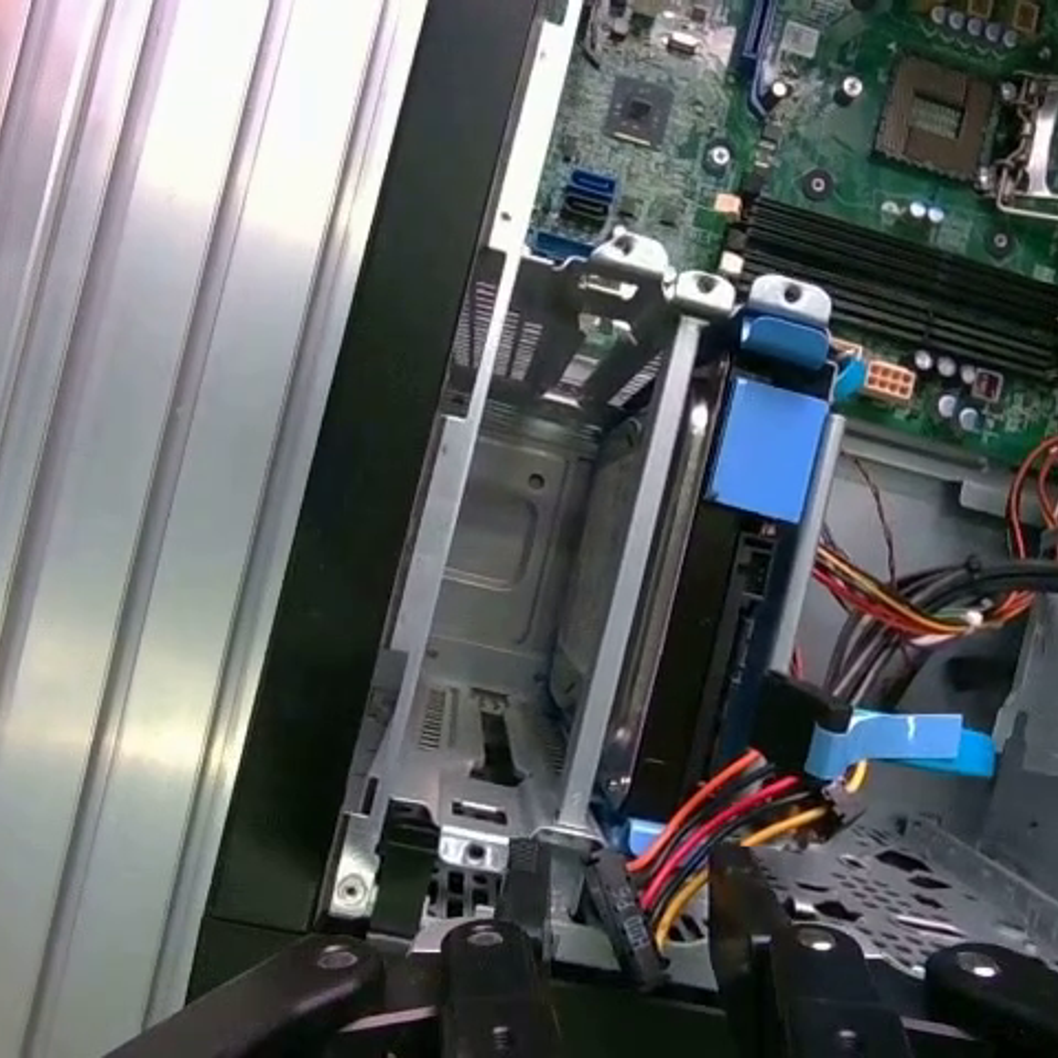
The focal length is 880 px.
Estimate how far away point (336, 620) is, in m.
0.154
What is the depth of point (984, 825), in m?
0.342
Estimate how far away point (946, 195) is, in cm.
33.1
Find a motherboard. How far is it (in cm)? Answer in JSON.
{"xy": [821, 142], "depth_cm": 32.5}
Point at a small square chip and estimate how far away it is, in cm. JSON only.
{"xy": [933, 126], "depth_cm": 32.9}
